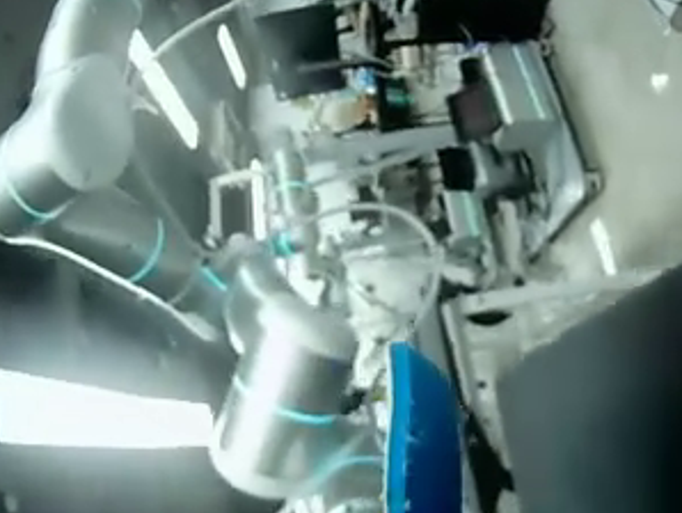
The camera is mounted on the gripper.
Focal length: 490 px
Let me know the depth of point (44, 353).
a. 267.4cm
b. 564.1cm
a
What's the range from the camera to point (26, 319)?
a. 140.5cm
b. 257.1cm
b
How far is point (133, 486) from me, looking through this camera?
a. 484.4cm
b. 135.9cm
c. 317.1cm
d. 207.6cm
c
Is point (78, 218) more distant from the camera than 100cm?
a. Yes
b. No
b
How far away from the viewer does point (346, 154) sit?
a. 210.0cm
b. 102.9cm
a
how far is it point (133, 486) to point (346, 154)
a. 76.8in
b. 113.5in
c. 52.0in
b
